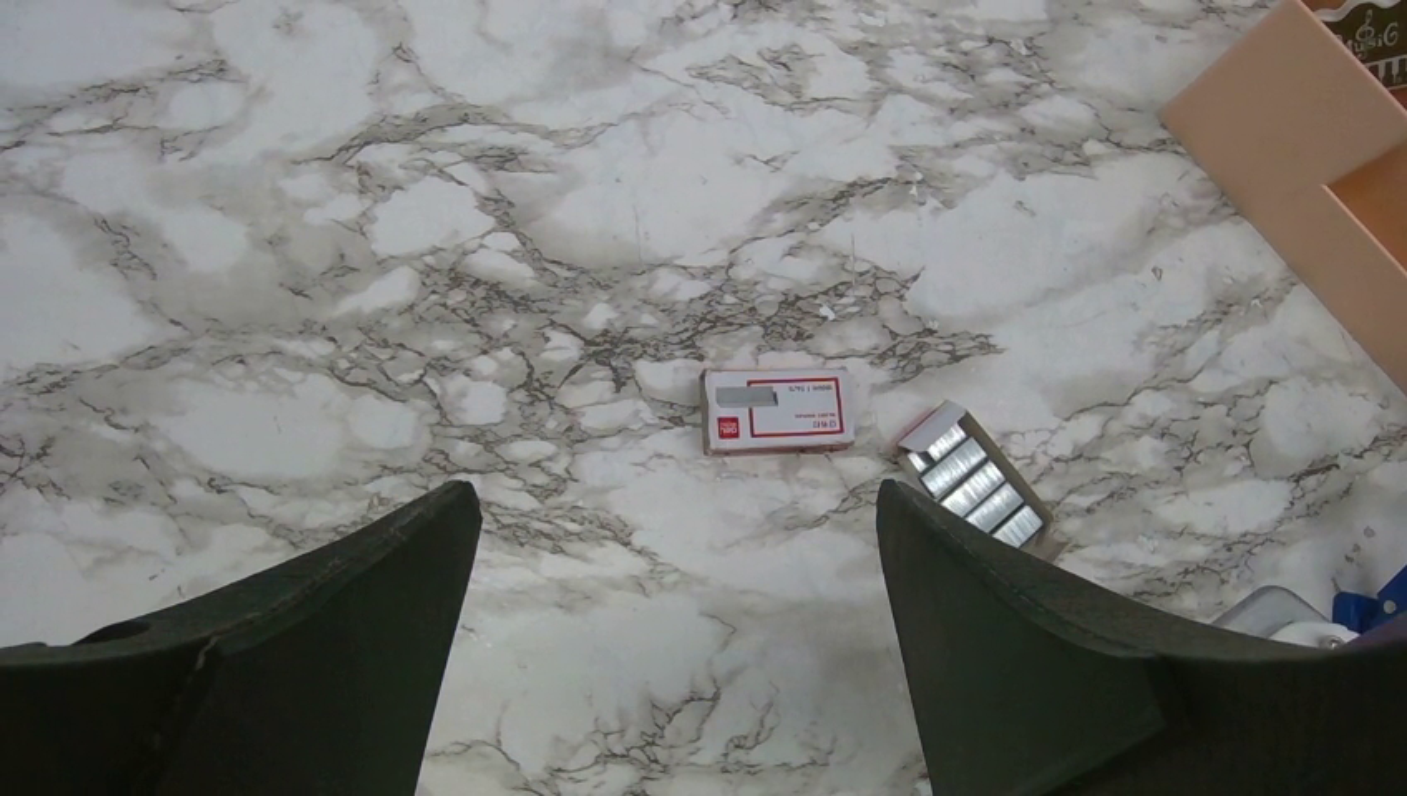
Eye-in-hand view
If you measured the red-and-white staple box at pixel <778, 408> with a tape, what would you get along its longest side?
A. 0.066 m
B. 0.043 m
A. 0.066 m
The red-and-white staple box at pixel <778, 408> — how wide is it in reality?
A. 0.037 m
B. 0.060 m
A. 0.037 m
